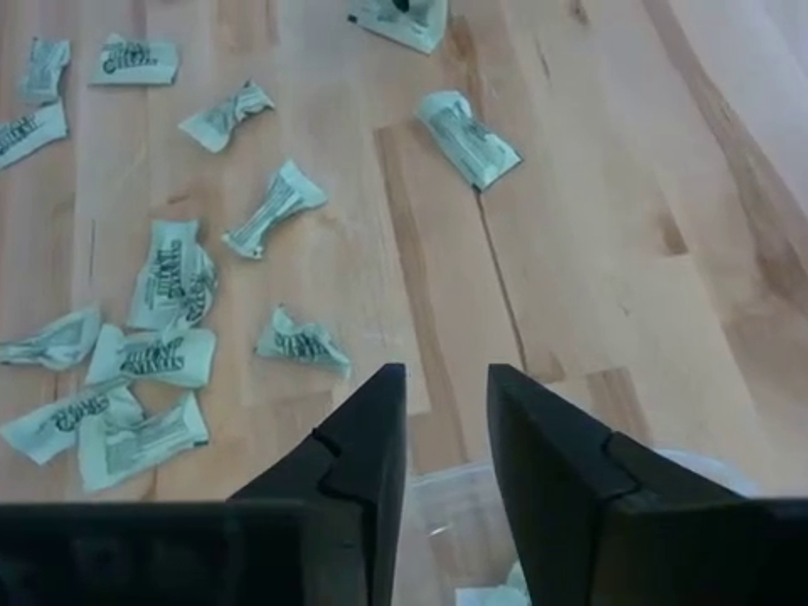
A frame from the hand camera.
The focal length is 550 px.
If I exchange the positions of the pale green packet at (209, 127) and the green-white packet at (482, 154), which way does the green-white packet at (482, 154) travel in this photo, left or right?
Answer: left
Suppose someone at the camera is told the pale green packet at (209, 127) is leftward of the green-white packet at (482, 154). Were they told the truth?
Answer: yes
